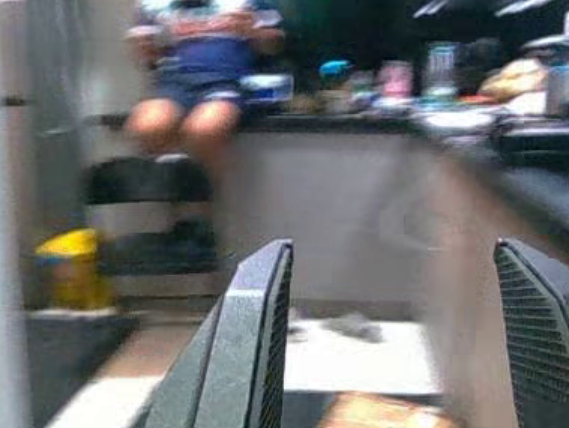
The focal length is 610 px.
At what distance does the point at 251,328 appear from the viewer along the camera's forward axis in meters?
0.084

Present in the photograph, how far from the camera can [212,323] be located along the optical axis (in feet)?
0.288

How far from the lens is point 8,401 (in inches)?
46.40

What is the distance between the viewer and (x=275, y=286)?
96mm

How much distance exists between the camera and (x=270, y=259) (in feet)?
0.340

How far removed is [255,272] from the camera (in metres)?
0.099

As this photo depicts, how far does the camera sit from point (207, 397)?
0.247ft
